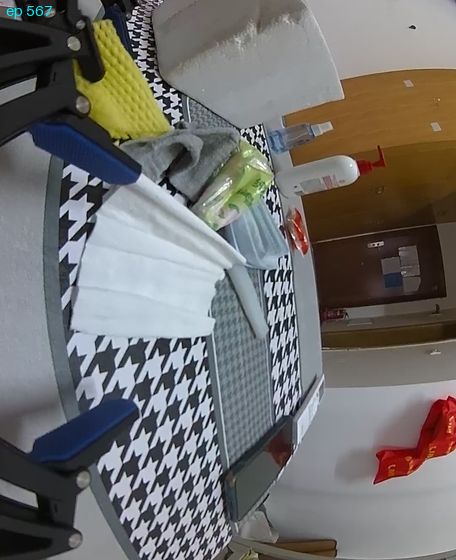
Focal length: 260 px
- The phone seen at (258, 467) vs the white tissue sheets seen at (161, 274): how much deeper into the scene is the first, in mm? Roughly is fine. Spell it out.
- fifty-nine millimetres
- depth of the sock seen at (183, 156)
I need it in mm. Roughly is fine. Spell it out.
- one hundred seventy-five millimetres
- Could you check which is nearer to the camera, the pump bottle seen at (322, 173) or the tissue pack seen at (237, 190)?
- the tissue pack
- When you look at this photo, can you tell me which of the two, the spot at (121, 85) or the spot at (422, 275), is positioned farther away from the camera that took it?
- the spot at (422, 275)
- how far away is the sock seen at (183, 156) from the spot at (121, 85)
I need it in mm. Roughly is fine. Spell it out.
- seventy-four millimetres
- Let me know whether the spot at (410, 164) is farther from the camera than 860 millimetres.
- yes
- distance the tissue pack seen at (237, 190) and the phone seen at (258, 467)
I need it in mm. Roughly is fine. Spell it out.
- two hundred eighty-six millimetres
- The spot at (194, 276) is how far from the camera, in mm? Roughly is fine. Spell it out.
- one hundred ninety-six millimetres
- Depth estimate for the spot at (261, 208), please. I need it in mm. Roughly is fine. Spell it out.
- two hundred thirty-nine millimetres
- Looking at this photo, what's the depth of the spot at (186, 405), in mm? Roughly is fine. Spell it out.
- one hundred seventy-five millimetres
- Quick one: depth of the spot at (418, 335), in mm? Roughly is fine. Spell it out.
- two thousand seventy-four millimetres
